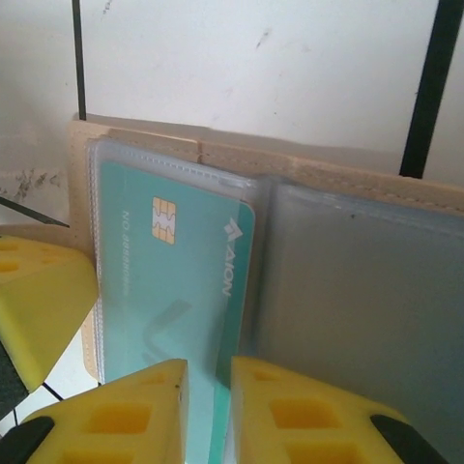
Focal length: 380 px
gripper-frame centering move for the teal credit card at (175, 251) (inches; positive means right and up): -0.4, 0.9
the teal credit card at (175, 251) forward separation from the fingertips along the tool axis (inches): 0.8
